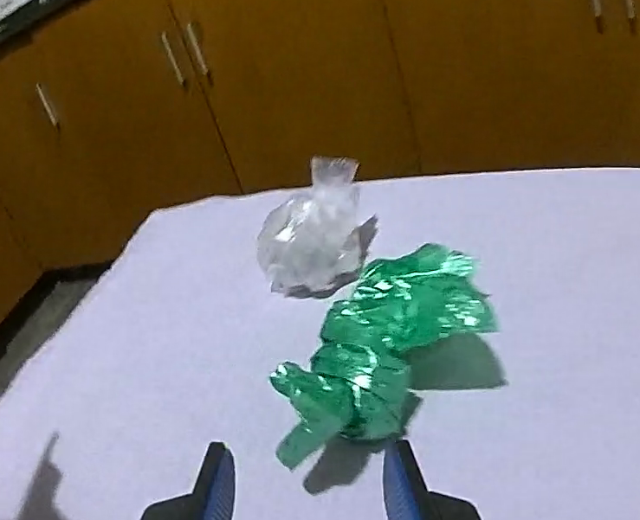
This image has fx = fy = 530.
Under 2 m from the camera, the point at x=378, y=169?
yes
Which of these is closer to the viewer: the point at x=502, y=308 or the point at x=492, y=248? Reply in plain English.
The nearer one is the point at x=502, y=308.
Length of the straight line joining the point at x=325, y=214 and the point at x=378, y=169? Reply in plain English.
Around 0.769 m, point to point.
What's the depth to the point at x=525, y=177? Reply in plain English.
The camera is 0.327 m from the point at x=525, y=177.
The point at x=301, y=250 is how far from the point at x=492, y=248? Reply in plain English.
About 0.101 m apart.
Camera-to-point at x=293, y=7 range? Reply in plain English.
0.866 m from the camera.
